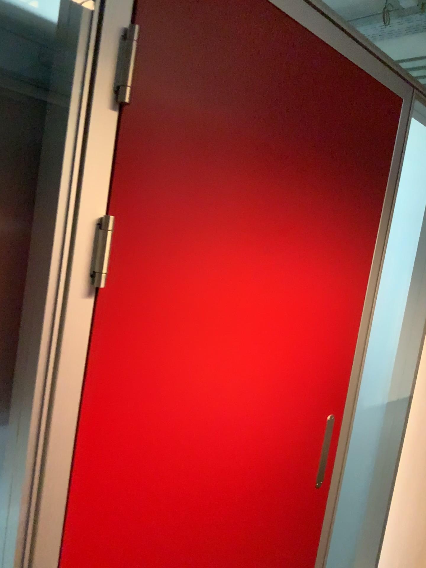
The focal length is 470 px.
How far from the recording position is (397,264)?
6.02 feet

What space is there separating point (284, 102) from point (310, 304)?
1.70ft

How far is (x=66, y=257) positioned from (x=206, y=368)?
419 millimetres

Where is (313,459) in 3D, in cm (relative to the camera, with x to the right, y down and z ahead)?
(30, 54, 141)

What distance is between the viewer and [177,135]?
87 cm

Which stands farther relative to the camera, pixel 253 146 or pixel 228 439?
pixel 228 439

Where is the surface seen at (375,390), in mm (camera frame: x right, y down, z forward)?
(671, 465, 1951)

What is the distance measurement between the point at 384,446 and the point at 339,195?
1.17 meters

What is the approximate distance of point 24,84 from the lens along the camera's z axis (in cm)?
76

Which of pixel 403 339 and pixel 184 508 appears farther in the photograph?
pixel 403 339

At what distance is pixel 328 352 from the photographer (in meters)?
1.37

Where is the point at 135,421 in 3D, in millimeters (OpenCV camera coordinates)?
(-149, 279, 917)

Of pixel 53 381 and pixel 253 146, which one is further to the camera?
pixel 253 146

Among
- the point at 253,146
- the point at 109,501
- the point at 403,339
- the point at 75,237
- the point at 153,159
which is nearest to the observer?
the point at 75,237

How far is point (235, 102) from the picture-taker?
95 cm

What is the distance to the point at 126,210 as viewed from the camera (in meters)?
0.82

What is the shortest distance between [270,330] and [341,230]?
0.37 m

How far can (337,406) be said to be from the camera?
4.72 feet

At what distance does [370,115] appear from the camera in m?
1.31

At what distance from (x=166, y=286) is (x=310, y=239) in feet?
1.55

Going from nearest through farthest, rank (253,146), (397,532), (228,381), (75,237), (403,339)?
(75,237)
(253,146)
(228,381)
(403,339)
(397,532)

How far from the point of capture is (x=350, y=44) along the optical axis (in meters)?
1.17

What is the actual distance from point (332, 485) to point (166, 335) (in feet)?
3.10
